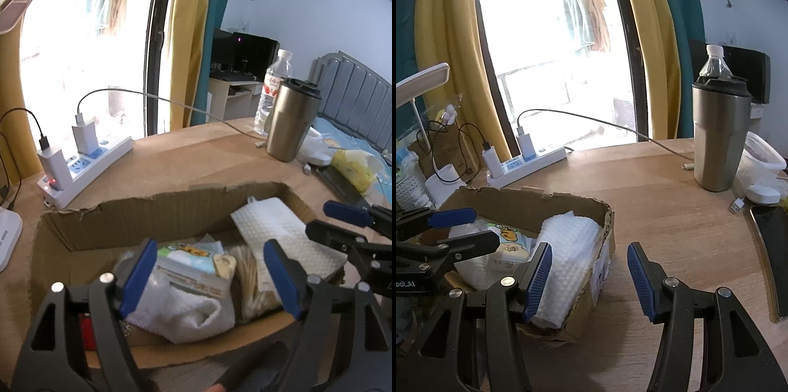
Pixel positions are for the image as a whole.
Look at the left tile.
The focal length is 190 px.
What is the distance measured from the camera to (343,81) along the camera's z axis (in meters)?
1.188

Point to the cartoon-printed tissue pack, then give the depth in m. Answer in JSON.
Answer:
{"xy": [195, 259], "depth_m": 0.142}

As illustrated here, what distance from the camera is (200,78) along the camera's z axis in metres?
0.871

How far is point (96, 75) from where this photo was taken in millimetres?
1113

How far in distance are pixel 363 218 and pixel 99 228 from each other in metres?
0.264

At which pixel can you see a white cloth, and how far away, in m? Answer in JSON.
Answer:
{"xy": [180, 311], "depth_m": 0.107}

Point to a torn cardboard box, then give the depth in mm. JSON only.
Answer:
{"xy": [155, 211], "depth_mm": 166}

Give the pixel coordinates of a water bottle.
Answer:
[273,94]

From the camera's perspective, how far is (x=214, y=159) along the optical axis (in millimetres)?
332

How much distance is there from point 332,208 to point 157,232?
0.618 ft

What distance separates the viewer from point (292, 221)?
0.510 ft

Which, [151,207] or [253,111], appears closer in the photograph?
[151,207]

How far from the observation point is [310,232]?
129mm

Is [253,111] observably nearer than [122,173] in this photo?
No

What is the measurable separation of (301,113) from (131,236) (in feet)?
1.074

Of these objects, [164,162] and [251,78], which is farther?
[251,78]

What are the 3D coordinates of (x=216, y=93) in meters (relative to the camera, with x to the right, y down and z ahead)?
(0.122, -0.668, 1.070)

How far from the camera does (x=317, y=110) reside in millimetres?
264

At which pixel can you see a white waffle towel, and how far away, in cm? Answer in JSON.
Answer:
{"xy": [282, 232], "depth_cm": 14.8}

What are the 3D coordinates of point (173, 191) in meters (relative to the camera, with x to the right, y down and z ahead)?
(-0.034, -0.008, 0.269)

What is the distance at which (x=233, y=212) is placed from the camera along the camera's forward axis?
0.198 meters

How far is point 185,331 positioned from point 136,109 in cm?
164.9
